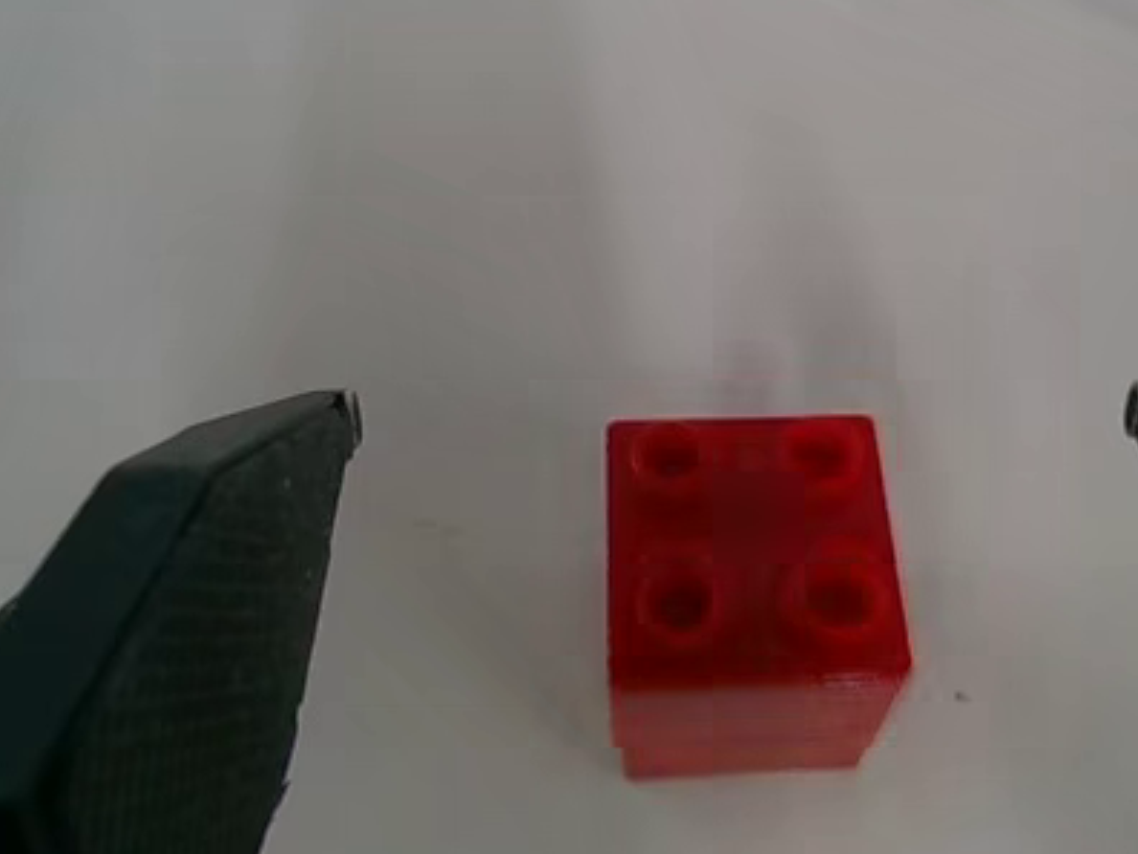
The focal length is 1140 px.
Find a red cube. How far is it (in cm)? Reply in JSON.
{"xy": [748, 588], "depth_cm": 11.6}
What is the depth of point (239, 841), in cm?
7.5
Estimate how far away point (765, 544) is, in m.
0.119
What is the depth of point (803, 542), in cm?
11.9
